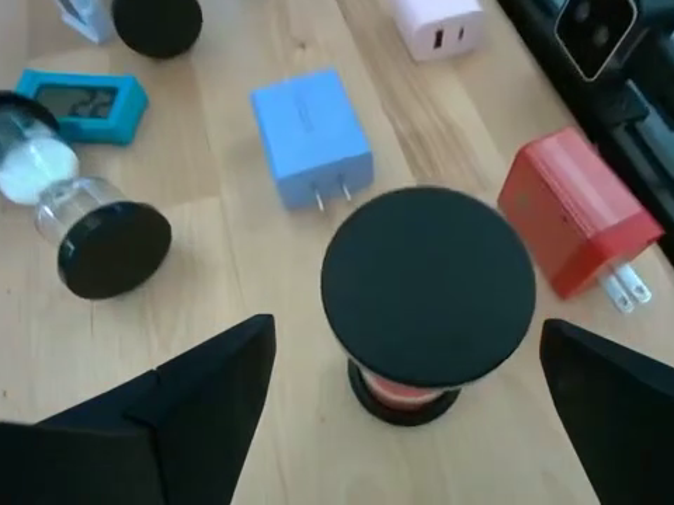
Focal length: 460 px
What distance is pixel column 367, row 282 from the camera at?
around 9.4cm

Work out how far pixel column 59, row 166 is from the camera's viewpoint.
around 21.5cm

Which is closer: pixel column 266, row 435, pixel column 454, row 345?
pixel column 454, row 345

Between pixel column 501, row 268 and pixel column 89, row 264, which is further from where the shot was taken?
pixel column 89, row 264

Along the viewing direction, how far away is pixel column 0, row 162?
around 20.7cm

